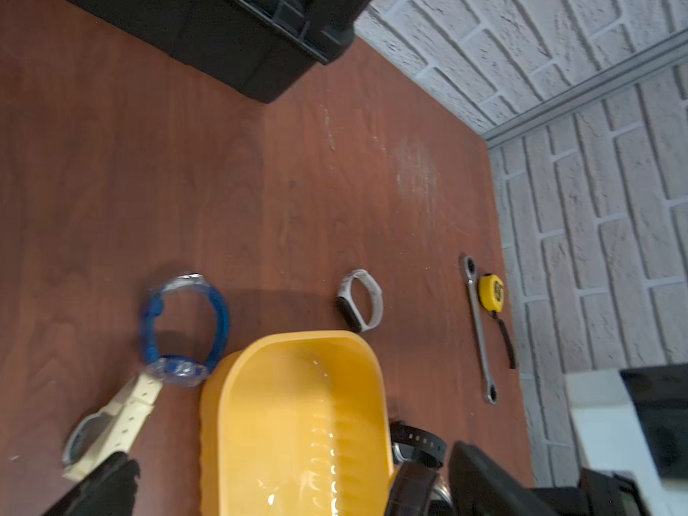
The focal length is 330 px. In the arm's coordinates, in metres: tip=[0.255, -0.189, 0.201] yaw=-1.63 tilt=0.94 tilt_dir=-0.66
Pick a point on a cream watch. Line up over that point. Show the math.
Cream watch: at (122, 416)
Where the gripper would land: (153, 405)
Gap right in the picture ≈ -0.017 m
Gap up in the picture ≈ -0.004 m
Picture right, in the arm's axes = (cos(yaw), sin(yaw)) = (cos(-1.63), sin(-1.63)) = (-0.059, -0.998)
Picture up, in the arm's axes = (-sin(yaw), cos(yaw)) = (0.998, -0.059)
Move = gap right * picture right + gap up * picture up = -0.017 * (-0.059, -0.998) + (-0.004) * (0.998, -0.059) = (-0.003, 0.017) m
Target = tip + move = (0.255, -0.189) + (-0.003, 0.017) = (0.252, -0.172) m
Length of the move = sqrt((-0.003)^2 + 0.017^2) = 0.017 m
Lined up before the move (within 0.02 m)? 0.017 < 0.02, so yes
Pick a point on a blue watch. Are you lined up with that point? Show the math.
Blue watch: at (181, 369)
Where the gripper would land: (153, 405)
Gap right in the picture ≈ 0.019 m
Gap up in the picture ≈ 0.021 m
Picture right, in the arm's axes = (cos(yaw), sin(yaw)) = (cos(-1.63), sin(-1.63)) = (-0.059, -0.998)
Picture up, in the arm's axes = (-sin(yaw), cos(yaw)) = (0.998, -0.059)
Move = gap right * picture right + gap up * picture up = 0.019 * (-0.059, -0.998) + 0.021 * (0.998, -0.059) = (0.020, -0.020) m
Target = tip + move = (0.255, -0.189) + (0.020, -0.020) = (0.275, -0.209) m
Length of the move = sqrt(0.020^2 + (-0.020)^2) = 0.028 m
Lined up (within 0.02 m)? 0.028 >= 0.02, so no
